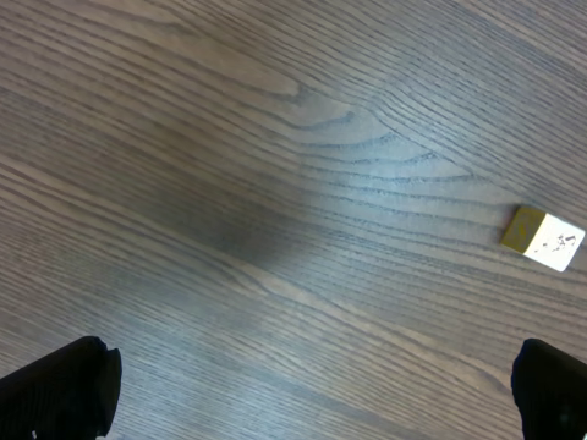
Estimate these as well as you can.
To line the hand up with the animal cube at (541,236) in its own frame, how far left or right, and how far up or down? Right: 15.2 cm, down: 4.7 cm
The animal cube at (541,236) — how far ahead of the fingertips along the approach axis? Approximately 15.0 cm
